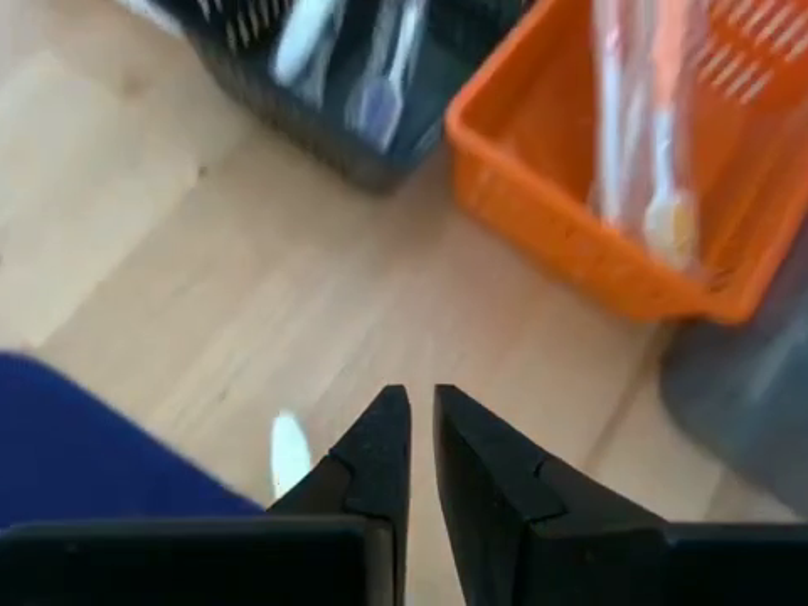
Operator: Suppose a hand presses on the camera-view right side of the toothbrush at pixel (672, 207) and shoves it sideways; will the toothbrush at pixel (672, 207) go toward the gripper or away from the gripper?
(1) toward the gripper (2) away from the gripper
Robot: (1) toward the gripper
Operator: To put the toothbrush at pixel (672, 207) at the image centre by turning the camera, should the camera turn right or left?
(1) right (2) left
Robot: (1) right
Operator: Which way should the camera pan to bring the orange tray at pixel (792, 58) to the centre of the view, left or right?
(1) left (2) right
Robot: (2) right
